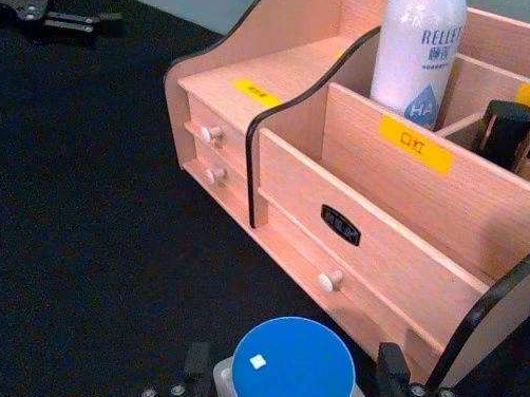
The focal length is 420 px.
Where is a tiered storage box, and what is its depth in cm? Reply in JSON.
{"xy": [437, 234], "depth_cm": 24.7}
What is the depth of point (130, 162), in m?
0.39
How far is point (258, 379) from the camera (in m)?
0.17
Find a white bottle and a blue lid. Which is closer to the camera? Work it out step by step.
White bottle: pixel (423, 45), depth: about 22.1 cm
Blue lid: pixel (295, 377), depth: about 17.0 cm
Depths: 17.0 < 22.1
Answer: blue lid
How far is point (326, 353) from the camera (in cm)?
17.7
